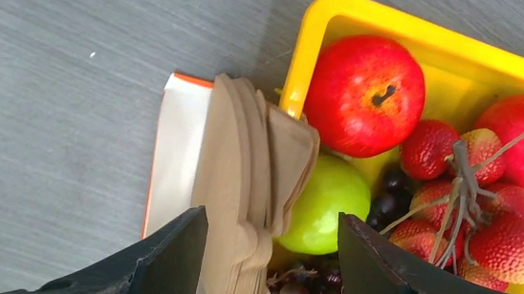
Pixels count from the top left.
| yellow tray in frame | yes |
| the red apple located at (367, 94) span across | 7.0 centimetres |
